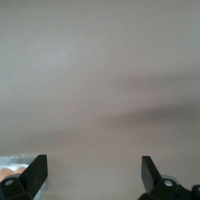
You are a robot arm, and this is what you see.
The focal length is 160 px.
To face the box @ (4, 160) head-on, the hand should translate 25.6 centimeters to the left and 12.6 centimeters down.
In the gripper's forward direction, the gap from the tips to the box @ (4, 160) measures 24.4 centimeters.
